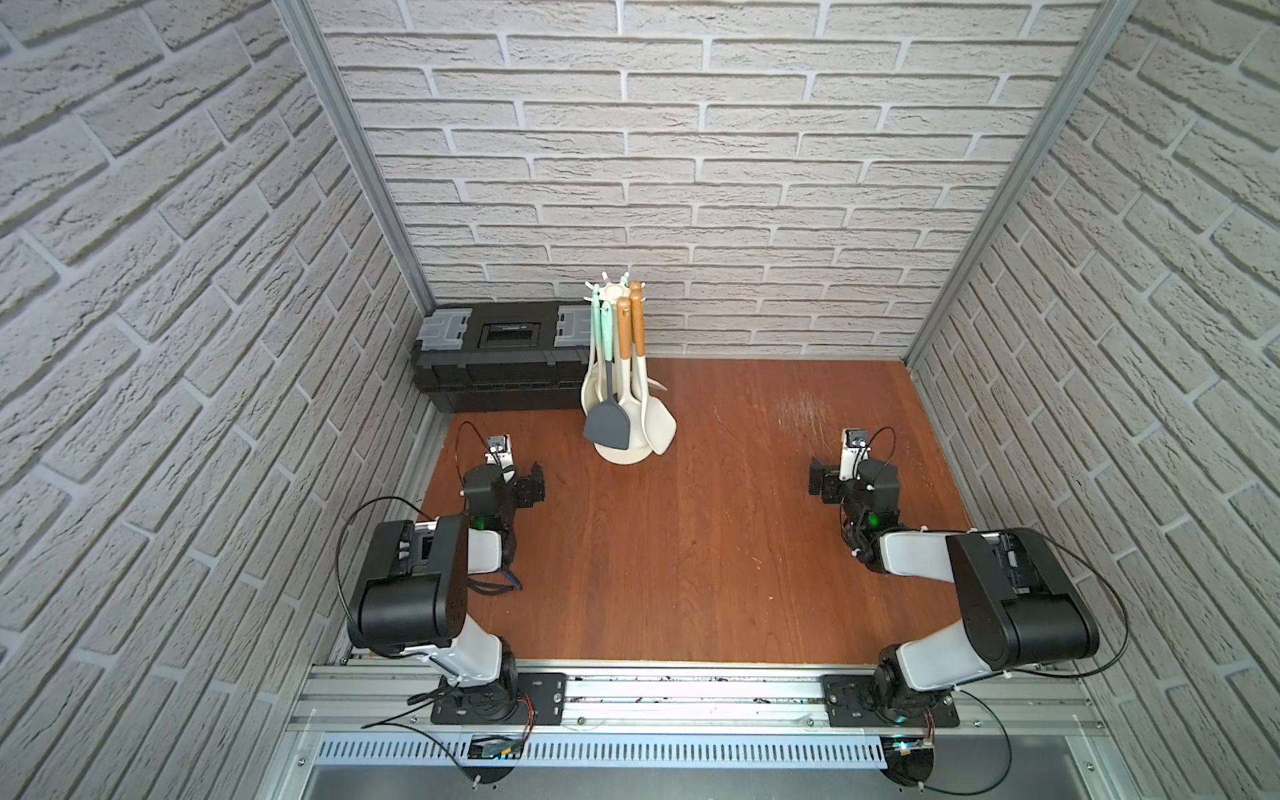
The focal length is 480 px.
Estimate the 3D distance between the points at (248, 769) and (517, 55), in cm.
110.8
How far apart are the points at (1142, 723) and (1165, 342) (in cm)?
53.3
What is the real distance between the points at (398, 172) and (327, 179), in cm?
14.1
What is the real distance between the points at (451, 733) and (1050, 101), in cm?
139.0
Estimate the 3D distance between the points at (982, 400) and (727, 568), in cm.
64.3
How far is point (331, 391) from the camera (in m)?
0.812
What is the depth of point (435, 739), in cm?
71.6
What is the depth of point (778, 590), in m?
0.870
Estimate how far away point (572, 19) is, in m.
0.721
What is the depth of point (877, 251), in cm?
104.4
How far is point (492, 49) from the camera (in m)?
0.755
